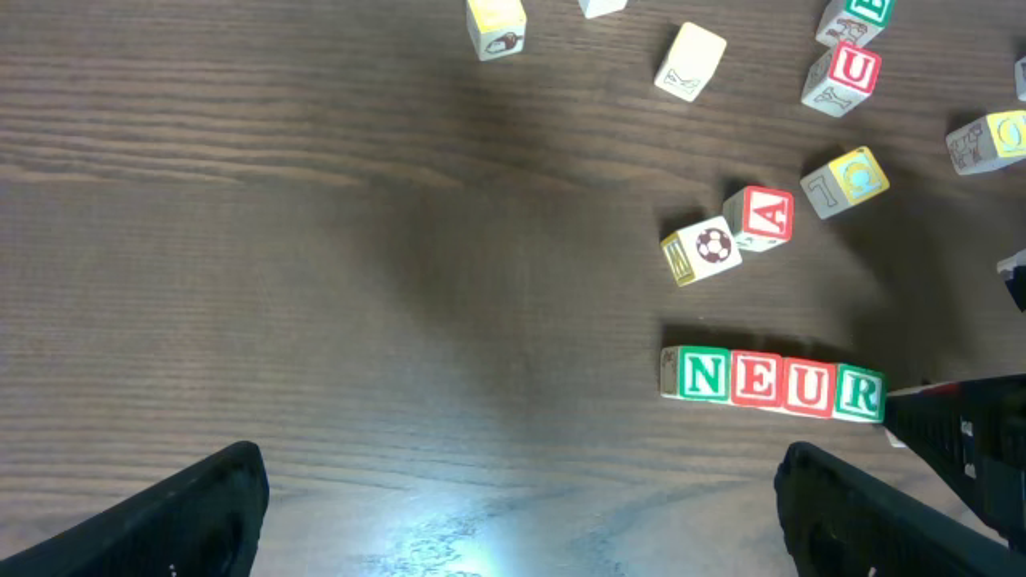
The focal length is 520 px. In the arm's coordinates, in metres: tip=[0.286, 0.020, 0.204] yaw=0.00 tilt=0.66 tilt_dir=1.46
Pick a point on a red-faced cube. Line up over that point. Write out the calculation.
Red-faced cube: pixel (760, 207)
Going straight down, the gripper lands at: (483, 418)
Error right in the picture ≈ 0.159 m
Error up in the picture ≈ 0.123 m
Picture right, in the arm's axes = (cos(yaw), sin(yaw)) = (cos(0.00), sin(0.00)) = (1.000, 0.000)
Picture up, in the arm's axes = (-sin(yaw), cos(yaw)) = (0.000, 1.000)
Move = error right * picture right + error up * picture up = 0.159 * (1.000, 0.000) + 0.123 * (0.000, 1.000) = (0.159, 0.123) m
Target = tip + move = (0.286, 0.020) + (0.159, 0.123) = (0.445, 0.143) m
Length of the move = sqrt(0.159^2 + 0.123^2) = 0.201 m
Lined up before moving (within 0.02 m)? 0.201 >= 0.02, so no
